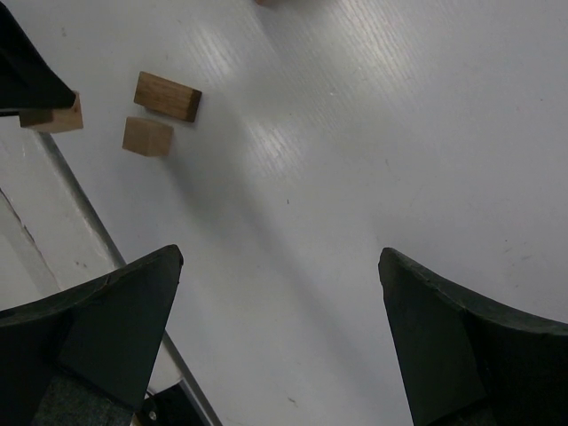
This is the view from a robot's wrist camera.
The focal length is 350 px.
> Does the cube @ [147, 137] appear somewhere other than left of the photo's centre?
No
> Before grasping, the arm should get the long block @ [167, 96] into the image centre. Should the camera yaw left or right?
Left
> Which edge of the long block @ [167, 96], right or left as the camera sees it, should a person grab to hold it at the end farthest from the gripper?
Left
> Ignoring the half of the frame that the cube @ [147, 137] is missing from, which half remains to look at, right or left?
Left
